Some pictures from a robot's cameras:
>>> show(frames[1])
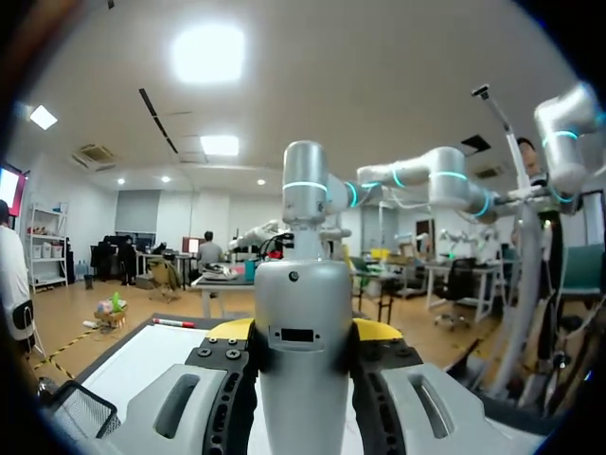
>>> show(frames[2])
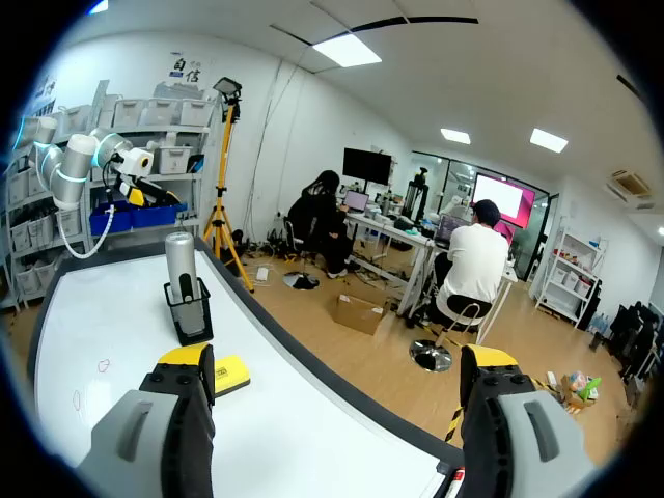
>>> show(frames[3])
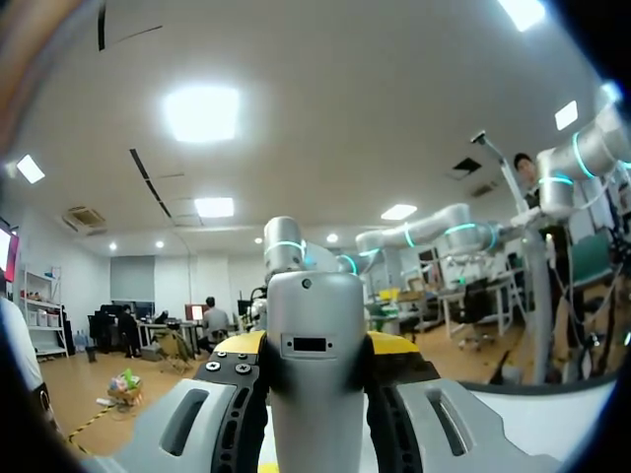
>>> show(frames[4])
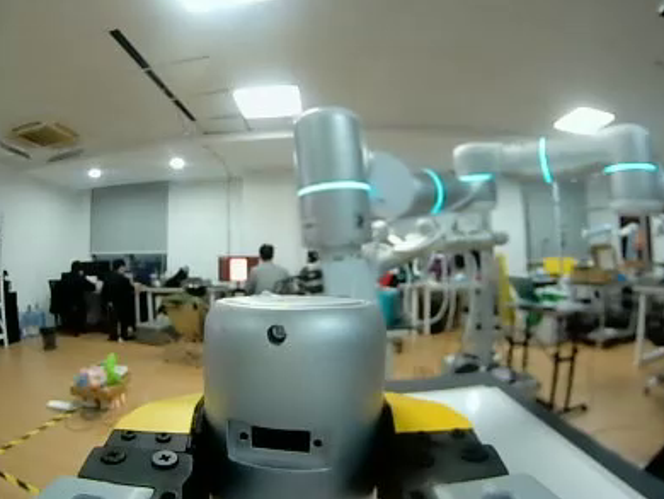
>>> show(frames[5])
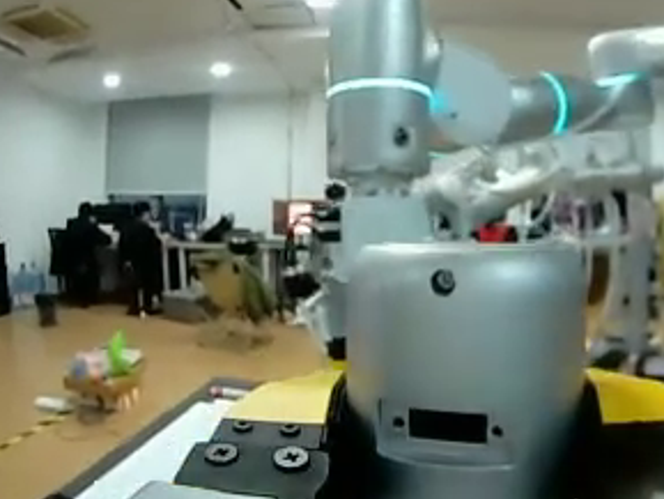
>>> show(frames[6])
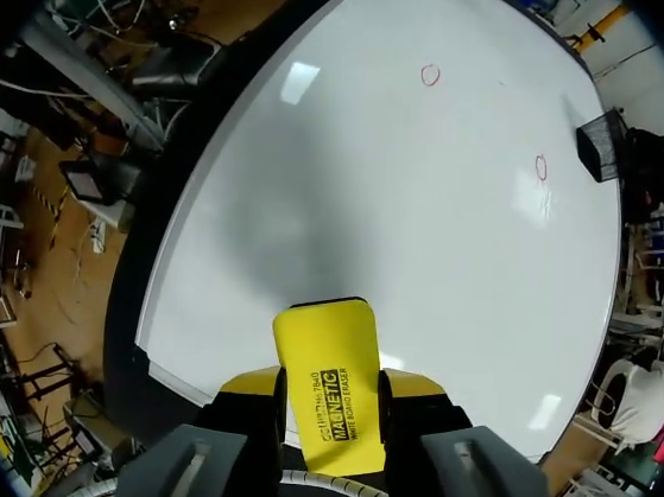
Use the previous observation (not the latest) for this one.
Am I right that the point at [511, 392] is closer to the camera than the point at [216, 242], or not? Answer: Yep.
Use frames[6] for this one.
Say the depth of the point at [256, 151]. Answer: Close to 0.19m.
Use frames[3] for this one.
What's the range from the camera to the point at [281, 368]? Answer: The depth is 0.08m.
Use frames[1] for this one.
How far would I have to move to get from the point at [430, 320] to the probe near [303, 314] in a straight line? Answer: About 2.96m apart.
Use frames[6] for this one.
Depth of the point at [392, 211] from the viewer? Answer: Close to 0.19m.
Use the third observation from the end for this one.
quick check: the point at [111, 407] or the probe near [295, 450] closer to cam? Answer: The probe near [295, 450], I think.
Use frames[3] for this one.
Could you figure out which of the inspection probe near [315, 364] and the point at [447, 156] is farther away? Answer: The point at [447, 156] is more distant.
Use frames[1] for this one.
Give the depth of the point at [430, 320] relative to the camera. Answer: Somewhere near 2.22m.
